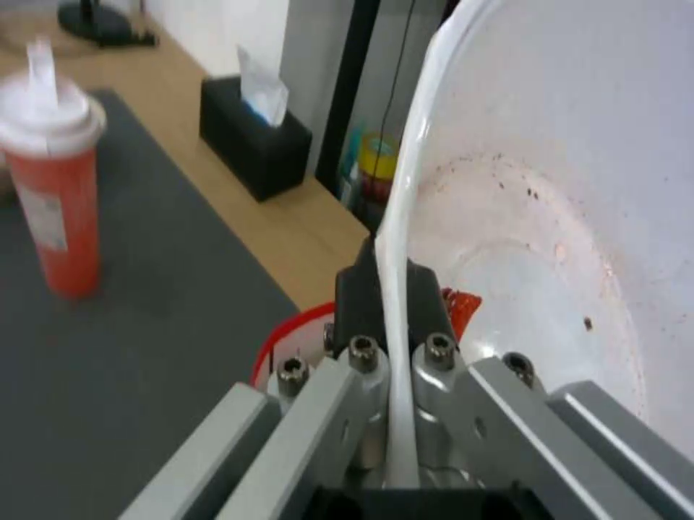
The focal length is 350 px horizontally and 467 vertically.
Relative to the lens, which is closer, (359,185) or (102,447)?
(102,447)

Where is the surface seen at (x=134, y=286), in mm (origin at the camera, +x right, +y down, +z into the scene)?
(-301, 30, 491)

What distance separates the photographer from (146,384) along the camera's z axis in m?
0.42

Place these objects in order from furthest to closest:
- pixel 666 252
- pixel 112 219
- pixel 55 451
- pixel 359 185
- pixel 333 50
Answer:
1. pixel 359 185
2. pixel 333 50
3. pixel 112 219
4. pixel 55 451
5. pixel 666 252

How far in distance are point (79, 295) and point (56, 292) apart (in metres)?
0.03

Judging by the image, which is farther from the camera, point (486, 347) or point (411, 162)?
point (486, 347)

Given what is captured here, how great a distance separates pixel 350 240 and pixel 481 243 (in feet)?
1.71

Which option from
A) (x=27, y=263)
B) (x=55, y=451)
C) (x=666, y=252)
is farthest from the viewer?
(x=27, y=263)

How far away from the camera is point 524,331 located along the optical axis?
0.18 m

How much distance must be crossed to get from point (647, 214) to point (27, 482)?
520 millimetres

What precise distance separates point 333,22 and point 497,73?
76.4 cm

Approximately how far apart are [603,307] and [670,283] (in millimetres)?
29

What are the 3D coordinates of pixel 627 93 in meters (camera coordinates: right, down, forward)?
(0.127, -0.056, 0.159)

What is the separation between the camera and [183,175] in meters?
0.65

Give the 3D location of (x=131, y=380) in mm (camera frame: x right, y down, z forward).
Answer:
(-261, 111, 419)

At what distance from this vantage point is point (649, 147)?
165 millimetres

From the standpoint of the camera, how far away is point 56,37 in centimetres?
77.8

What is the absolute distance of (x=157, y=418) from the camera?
0.40 metres

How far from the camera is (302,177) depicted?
752 mm

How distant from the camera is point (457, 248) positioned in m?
0.18

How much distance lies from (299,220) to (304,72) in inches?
12.26

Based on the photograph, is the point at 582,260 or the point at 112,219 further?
the point at 112,219

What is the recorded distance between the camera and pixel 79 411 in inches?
15.14
